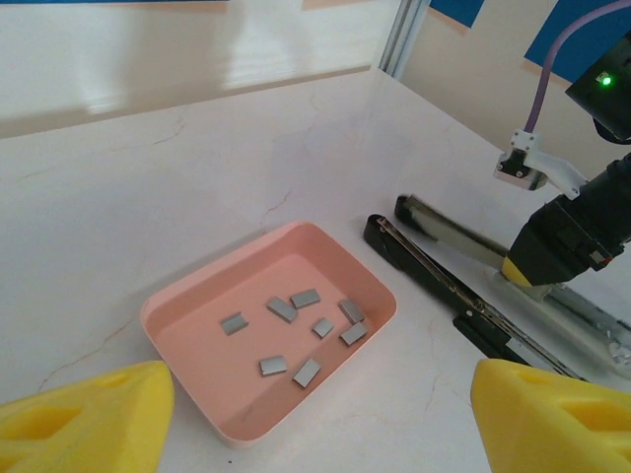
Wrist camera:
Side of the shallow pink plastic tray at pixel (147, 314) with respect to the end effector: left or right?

left

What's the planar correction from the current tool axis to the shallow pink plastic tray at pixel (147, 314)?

left by 5.1 in; down by 4.2 in

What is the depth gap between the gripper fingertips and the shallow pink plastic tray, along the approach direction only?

6.4 in

